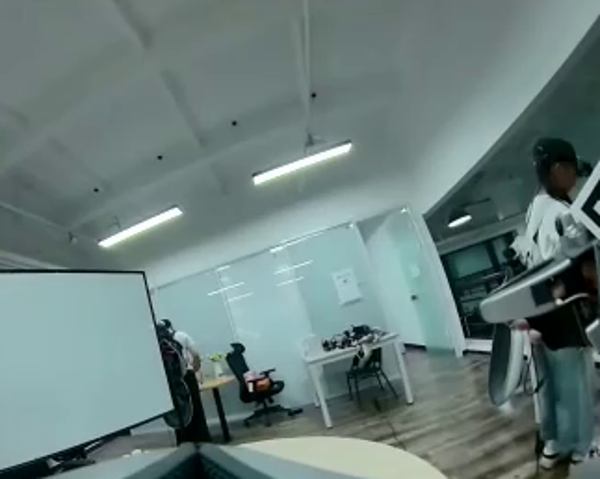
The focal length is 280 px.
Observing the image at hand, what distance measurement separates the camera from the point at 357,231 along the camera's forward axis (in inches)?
174.23

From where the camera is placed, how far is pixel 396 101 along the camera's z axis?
398.1cm

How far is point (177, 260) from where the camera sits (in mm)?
4164

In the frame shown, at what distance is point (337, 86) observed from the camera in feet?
12.016

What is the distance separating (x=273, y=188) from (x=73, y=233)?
3012 millimetres

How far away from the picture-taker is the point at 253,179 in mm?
3251

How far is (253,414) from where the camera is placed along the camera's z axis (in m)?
3.268

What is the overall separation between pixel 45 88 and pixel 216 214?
9.684 ft

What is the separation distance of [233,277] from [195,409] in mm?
2202

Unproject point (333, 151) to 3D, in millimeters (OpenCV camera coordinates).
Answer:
(399, -996, 3388)

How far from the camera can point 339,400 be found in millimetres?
3482

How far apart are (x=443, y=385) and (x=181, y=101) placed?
423.1 centimetres

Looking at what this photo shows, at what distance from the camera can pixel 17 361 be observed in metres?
0.662

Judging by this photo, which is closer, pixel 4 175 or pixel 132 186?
pixel 4 175

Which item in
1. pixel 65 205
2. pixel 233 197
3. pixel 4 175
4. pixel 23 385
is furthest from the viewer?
pixel 233 197

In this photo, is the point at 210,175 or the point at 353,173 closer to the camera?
the point at 210,175

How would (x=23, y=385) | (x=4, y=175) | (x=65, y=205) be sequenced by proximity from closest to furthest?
1. (x=23, y=385)
2. (x=4, y=175)
3. (x=65, y=205)

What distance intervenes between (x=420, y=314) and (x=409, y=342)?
54.3 cm

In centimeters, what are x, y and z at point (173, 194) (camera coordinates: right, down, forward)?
(-184.2, -76.0, 401.4)

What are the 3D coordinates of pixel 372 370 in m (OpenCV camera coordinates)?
(0.928, 1.475, 3.220)

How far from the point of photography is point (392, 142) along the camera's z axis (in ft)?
15.652

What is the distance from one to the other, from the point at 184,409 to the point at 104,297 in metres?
1.464

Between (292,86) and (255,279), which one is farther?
(255,279)
